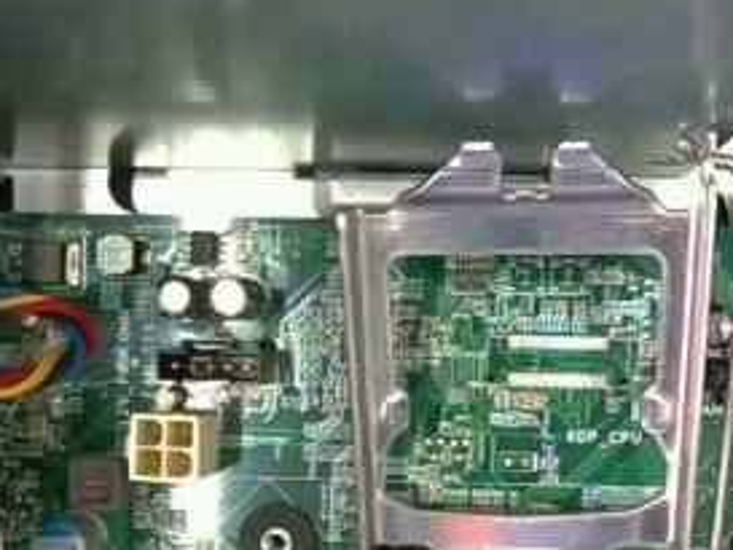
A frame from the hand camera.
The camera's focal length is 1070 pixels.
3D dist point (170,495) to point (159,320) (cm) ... 2.7
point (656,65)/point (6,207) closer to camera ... point (656,65)
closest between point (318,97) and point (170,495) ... point (318,97)
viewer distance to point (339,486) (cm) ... 16.1
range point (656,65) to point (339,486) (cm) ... 8.5
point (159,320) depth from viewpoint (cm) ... 16.5
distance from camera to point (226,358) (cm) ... 15.9
